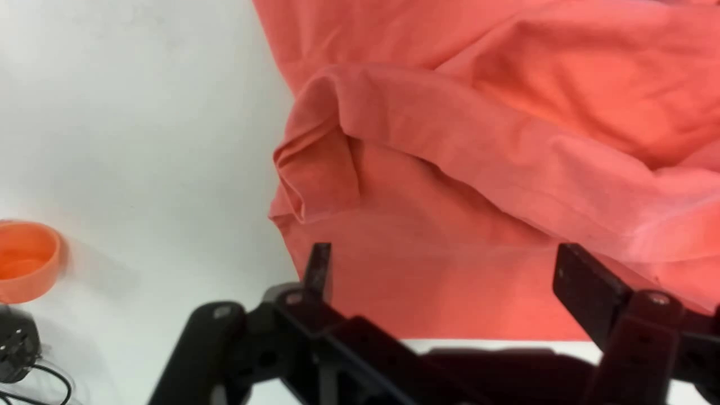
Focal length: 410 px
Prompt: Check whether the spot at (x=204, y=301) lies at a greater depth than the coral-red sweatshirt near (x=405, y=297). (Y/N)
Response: Y

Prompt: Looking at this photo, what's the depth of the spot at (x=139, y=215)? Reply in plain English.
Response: Measured from the camera, the spot at (x=139, y=215) is 31.7 cm away.

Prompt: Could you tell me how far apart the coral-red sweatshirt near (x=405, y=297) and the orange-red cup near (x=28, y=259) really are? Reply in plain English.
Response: Straight-line distance, the coral-red sweatshirt near (x=405, y=297) to the orange-red cup near (x=28, y=259): 31.5 cm.

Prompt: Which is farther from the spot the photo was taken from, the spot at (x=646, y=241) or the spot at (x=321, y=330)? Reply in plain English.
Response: Of the spot at (x=646, y=241) and the spot at (x=321, y=330), the one farther from the camera is the spot at (x=646, y=241).

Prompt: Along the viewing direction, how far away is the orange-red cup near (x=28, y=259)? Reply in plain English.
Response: The range from the camera to the orange-red cup near (x=28, y=259) is 34.5 cm.

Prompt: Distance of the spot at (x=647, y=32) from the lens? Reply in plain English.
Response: The spot at (x=647, y=32) sits 18.9 cm from the camera.

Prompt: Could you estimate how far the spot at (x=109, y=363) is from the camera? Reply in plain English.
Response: The distance from the camera to the spot at (x=109, y=363) is 40.9 cm.

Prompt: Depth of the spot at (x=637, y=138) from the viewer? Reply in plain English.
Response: In camera coordinates, the spot at (x=637, y=138) has a depth of 20.8 cm.

